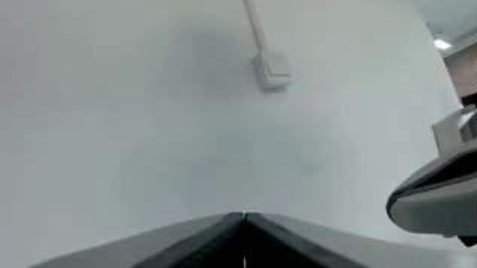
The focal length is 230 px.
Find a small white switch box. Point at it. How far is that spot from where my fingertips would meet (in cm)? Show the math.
Where the fingertips would meet: pixel (258, 208), depth ≈ 11.0 cm
Small white switch box: pixel (273, 67), depth ≈ 53.3 cm
Forward = object depth - fingertip depth = 53.3 - 11.0 = 42.3 cm
Right of the fingertips ≈ 6.3 cm
Down from the fingertips ≈ -14.2 cm
Distance = sqrt(forward^2 + right^2 + down^2) = sqrt(42.3^2 + 6.3^2 + (-14.2)^2) = 45.1 cm
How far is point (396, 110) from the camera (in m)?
0.852
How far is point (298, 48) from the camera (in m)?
0.663
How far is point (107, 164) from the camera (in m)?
0.350
